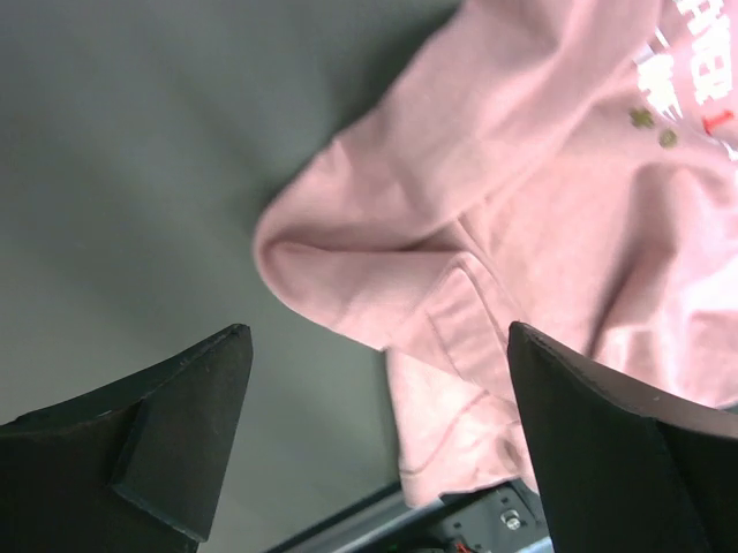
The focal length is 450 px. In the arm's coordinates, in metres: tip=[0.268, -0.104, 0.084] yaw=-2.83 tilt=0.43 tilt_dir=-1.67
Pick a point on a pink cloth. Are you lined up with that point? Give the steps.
Pink cloth: at (416, 236)
Where the gripper would land: (361, 279)
Offset right in the picture ≈ 0.025 m
Offset up in the picture ≈ 0.014 m
Picture right, in the arm's axes = (cos(yaw), sin(yaw)) = (cos(-2.83), sin(-2.83)) = (-0.952, -0.307)
Picture up, in the arm's axes = (-sin(yaw), cos(yaw)) = (0.307, -0.952)
Move = offset right × picture right + offset up × picture up = 0.025 × (-0.952, -0.307) + 0.014 × (0.307, -0.952) = (-0.020, -0.021) m
New position = tip + move = (0.268, -0.104) + (-0.020, -0.021) = (0.248, -0.125) m
Length of the move = √((-0.020)² + (-0.021)²) = 0.029 m
Lined up (within 0.02 m)? 0.029 ≥ 0.02, so no
